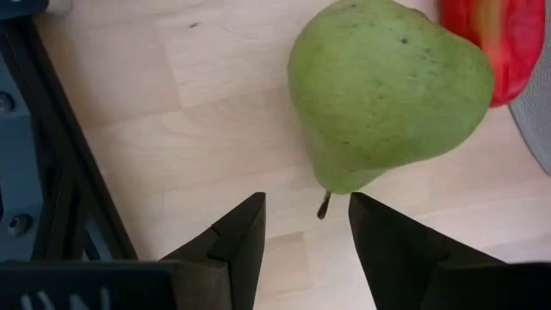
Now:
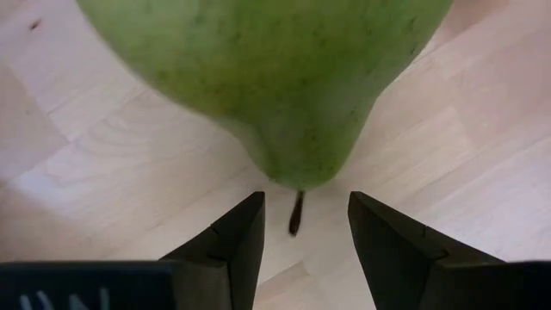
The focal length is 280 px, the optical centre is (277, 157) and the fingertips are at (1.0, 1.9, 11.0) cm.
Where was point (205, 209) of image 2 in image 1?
[255, 181]
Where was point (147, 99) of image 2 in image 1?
[250, 99]
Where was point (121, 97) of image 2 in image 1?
[233, 92]
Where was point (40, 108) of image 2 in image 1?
[174, 78]
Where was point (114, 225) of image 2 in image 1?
[190, 172]
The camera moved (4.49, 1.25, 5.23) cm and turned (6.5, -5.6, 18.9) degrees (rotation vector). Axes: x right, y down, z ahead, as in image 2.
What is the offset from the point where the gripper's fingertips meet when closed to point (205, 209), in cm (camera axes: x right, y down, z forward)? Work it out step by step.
Same point in image 1: (255, 181)
Lens distortion: small
With the camera's turn undone = (255, 181) rotated by (-6.5, 5.6, -18.9) degrees = (296, 214)
Shift in x = 296 − 205 = 91 px
Pixels from centre = 296 − 277 = 19 px
Depth = (focal length × move right − pixels from centre × move ahead) / shift = (280 × 4.49 − 19 × 5.23) / 91 = (1257.2 − 99.37) / 91 = 1157.83 / 91 = 12.7 cm
Right of the camera = (x − centre x) × depth / focal length = (205 − 277) × 12.7 / 280 = -3.3 cm
Down from the camera = (y − centre y) × depth / focal length = (209 − 157) × 12.7 / 280 = 2.4 cm
Offset = (right, down, depth) − fingertips = (-3.3, 2.4, 12.7) − (1.0, 1.9, 11.0) = (-4.3, 0.5, 1.7) cm
Would closing now pinch that exact spot? maybe
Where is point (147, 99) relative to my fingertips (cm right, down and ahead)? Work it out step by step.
Same point in image 1: (250, 99)
Lens distortion: small
With the camera's turn undone = (250, 99) rotated by (-6.5, 5.6, -18.9) degrees = (265, 138)
Shift in x = 265 − 147 = 118 px
Pixels from centre = 265 − 277 = -12 px
Depth = (focal length × move right − pixels from centre × move ahead) / shift = (280 × 4.49 − (-12) × 5.23) / 118 = (1257.2 − (-62.76)) / 118 = 1319.96 / 118 = 11.2 cm
Right of the camera = (x − centre x) × depth / focal length = (147 − 277) × 11.2 / 280 = -5.2 cm
Down from the camera = (y − centre y) × depth / focal length = (99 − 157) × 11.2 / 280 = -2.3 cm
Offset = (right, down, depth) − fingertips = (-5.2, -2.3, 11.2) − (1.0, 1.9, 11.0) = (-6.2, -4.2, 0.2) cm
Would closing now pinch that exact spot? no
